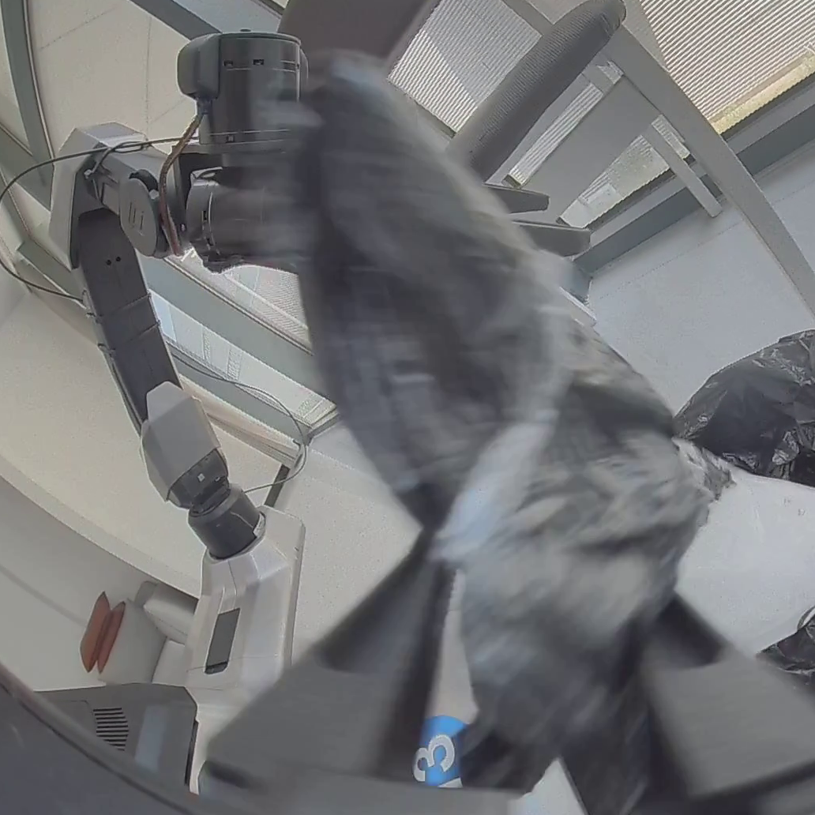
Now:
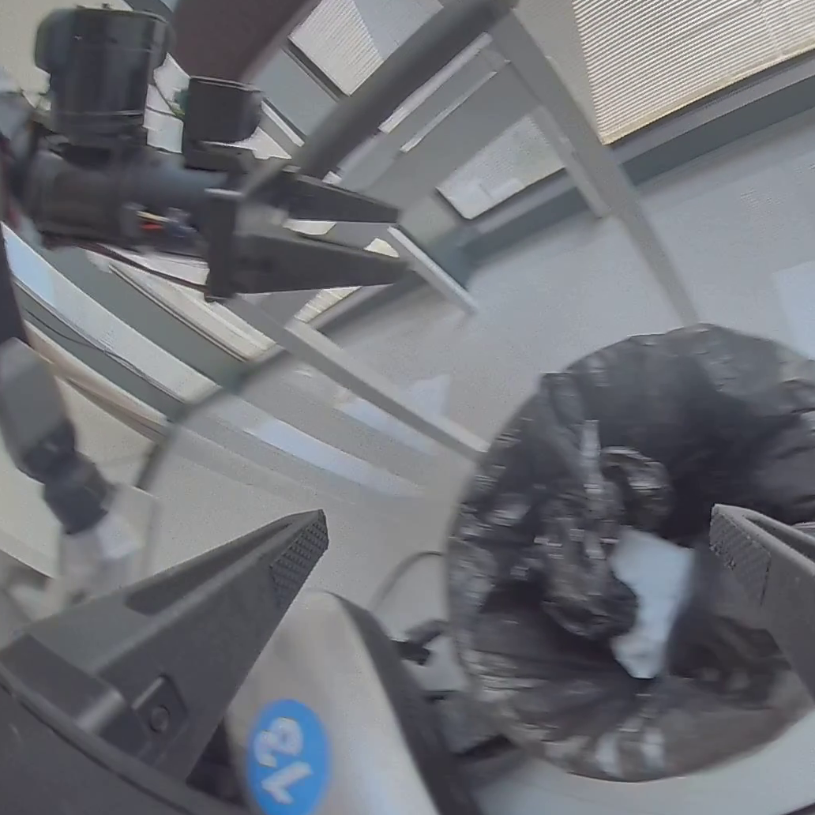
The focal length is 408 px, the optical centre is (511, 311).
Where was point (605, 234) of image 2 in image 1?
[722, 232]
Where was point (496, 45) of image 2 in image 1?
[610, 60]
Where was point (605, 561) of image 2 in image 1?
moved
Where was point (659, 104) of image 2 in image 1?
[754, 90]
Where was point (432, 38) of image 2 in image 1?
[548, 60]
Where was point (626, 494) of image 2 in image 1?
moved
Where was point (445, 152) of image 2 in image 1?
[568, 174]
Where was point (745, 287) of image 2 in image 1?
out of view
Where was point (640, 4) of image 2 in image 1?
out of view
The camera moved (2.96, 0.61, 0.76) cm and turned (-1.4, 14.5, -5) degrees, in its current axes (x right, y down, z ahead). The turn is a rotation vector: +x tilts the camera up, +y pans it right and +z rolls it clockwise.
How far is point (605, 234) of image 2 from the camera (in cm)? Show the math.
Match in image 1: (722, 232)
Lens distortion: too large to triangulate
Depth ≈ 73.2 cm
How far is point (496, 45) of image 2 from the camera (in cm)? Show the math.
Match in image 1: (610, 60)
Lens distortion: too large to triangulate
Depth ≈ 26.1 cm
